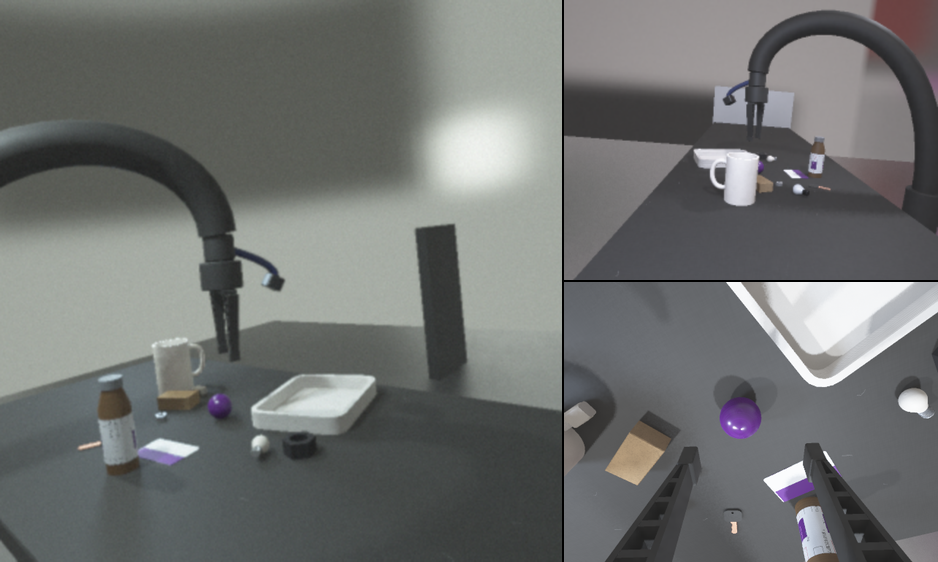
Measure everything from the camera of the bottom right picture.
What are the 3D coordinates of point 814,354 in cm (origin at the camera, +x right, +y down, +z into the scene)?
(5.6, -6.0, 19.4)

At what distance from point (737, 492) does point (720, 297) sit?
0.750 feet

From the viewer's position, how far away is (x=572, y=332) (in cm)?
18.6

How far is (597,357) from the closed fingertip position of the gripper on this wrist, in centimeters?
17.4

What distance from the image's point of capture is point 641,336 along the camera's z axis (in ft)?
0.617

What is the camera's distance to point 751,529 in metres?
0.339

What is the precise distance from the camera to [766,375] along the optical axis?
207 mm

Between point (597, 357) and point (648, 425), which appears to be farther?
point (648, 425)

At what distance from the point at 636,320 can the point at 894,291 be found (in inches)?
8.16

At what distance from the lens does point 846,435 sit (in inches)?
9.66

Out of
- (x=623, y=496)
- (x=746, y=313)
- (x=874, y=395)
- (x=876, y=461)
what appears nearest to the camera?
(x=746, y=313)

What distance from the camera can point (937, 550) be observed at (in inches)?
78.69

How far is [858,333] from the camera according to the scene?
18.5 cm

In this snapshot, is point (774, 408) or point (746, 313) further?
point (774, 408)

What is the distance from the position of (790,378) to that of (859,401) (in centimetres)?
7.7

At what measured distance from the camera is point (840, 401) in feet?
0.731

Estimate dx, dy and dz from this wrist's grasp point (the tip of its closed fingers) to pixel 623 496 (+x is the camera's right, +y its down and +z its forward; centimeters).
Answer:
(-17.4, 8.2, 16.9)

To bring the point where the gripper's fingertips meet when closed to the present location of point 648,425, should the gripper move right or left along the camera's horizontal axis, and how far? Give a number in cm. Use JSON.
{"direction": "left", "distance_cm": 11.1}

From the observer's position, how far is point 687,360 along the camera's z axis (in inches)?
7.85

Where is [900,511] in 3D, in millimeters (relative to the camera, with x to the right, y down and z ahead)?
(218, 130, 318)

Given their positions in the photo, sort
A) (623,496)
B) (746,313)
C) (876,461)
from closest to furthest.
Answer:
(746,313)
(876,461)
(623,496)

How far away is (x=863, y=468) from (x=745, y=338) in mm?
211

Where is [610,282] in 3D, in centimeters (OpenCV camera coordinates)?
(-10.8, -10.6, 16.8)

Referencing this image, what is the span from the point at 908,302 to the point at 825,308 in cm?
6.5

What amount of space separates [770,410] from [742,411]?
0.047m

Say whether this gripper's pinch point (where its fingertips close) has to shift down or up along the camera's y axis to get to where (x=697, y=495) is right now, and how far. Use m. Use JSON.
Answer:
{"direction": "down", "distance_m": 0.081}
